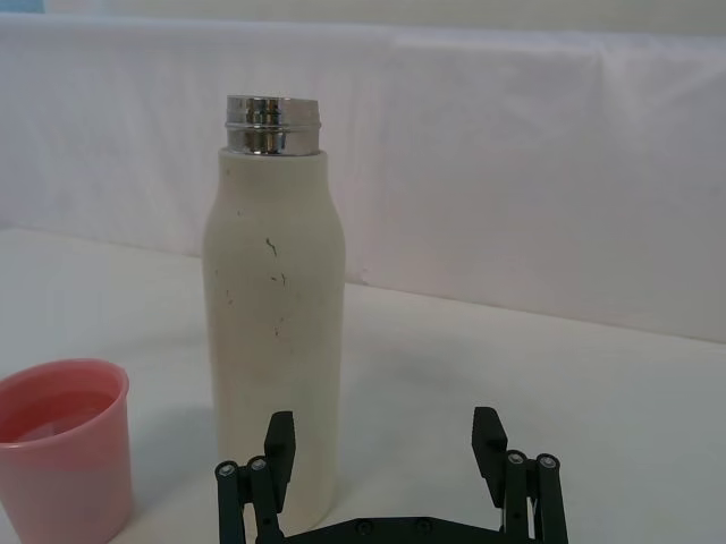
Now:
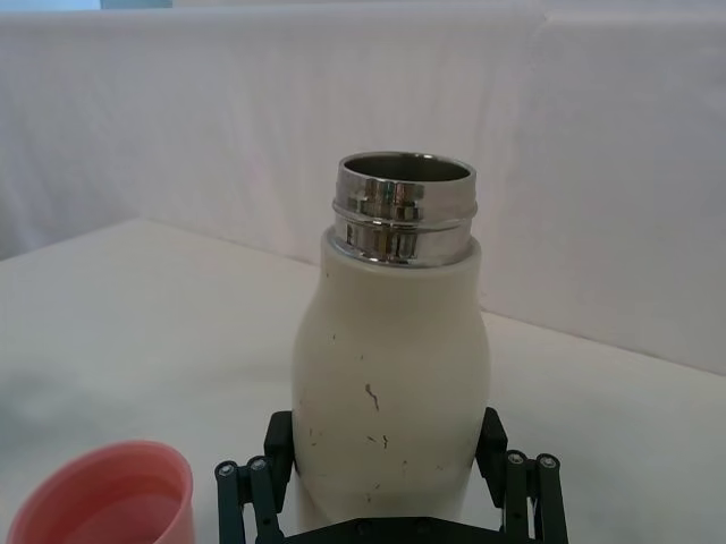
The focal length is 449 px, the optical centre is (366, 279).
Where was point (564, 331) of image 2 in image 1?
[429, 293]
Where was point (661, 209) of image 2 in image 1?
[487, 185]
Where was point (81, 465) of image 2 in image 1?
[12, 384]
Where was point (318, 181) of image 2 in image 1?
[207, 179]
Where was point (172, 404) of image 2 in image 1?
hidden
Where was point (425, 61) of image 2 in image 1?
[299, 71]
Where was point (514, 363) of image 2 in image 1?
[390, 318]
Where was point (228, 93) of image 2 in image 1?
[113, 97]
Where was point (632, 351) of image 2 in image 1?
[481, 304]
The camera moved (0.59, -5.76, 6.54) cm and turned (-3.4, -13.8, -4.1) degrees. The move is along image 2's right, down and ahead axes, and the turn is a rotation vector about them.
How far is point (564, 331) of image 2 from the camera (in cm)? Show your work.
Match in image 1: (429, 293)
Lens distortion: small
With the camera's turn undone = (429, 293) rotated by (3.4, 13.8, 4.1) degrees = (545, 275)
Parallax in y = 275 - 331 = -56 px
Pixels from centre = 275 - 279 = -4 px
Depth = (focal length * move down - pixels from centre * move ahead) / parallax = (449 * (-5.76) - (-4) * 6.54) / (-56) = (-2586.24 - (-26.16)) / (-56) = -2560.08 / (-56) = 45.7 cm
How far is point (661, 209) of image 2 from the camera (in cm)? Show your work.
Match in image 1: (487, 185)
Lens distortion: small
With the camera's turn undone = (487, 185) rotated by (3.4, 13.8, 4.1) degrees = (625, 159)
Parallax in y = 159 - 209 = -50 px
Pixels from centre = 159 - 279 = -120 px
Depth = (focal length * move down - pixels from centre * move ahead) / parallax = (449 * (-5.76) - (-120) * 6.54) / (-50) = (-2586.24 - (-784.8)) / (-50) = -1801.44 / (-50) = 36.0 cm
